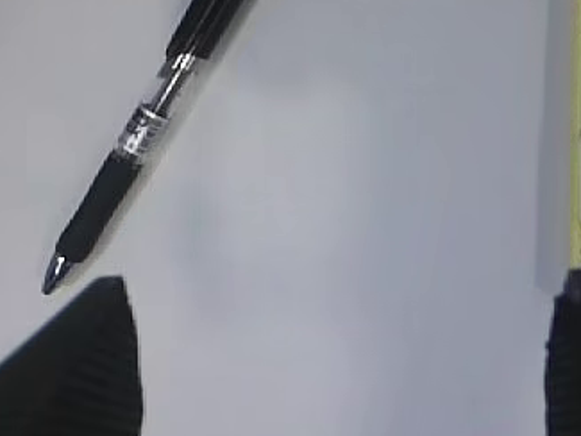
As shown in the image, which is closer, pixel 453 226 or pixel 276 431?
pixel 453 226

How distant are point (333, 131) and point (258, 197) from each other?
0.033 meters

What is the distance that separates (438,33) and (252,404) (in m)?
0.134

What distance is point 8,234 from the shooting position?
0.320m

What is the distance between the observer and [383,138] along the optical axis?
272mm

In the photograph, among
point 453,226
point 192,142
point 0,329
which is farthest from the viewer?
point 0,329

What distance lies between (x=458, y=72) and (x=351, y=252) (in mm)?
66

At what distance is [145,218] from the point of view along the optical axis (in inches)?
11.88

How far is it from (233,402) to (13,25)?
15.0 cm

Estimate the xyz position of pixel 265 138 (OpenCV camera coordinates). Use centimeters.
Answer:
(-0.8, -2.6, 28.4)

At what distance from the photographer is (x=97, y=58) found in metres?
0.301

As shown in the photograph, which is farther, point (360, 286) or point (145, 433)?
point (145, 433)

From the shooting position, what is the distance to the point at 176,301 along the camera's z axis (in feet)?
0.989

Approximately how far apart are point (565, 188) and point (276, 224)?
9.2cm

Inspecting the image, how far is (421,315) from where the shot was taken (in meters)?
0.275

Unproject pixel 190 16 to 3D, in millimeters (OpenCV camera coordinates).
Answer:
(-32, -64, 278)

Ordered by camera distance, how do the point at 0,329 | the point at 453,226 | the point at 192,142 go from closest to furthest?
1. the point at 453,226
2. the point at 192,142
3. the point at 0,329

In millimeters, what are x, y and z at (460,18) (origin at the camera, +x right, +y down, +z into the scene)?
(52, -60, 259)

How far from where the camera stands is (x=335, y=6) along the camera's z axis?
272 millimetres

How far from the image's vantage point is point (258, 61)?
282mm

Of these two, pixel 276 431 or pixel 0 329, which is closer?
pixel 276 431

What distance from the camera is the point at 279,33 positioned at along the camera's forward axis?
27.9cm

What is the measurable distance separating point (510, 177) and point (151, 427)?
0.147m
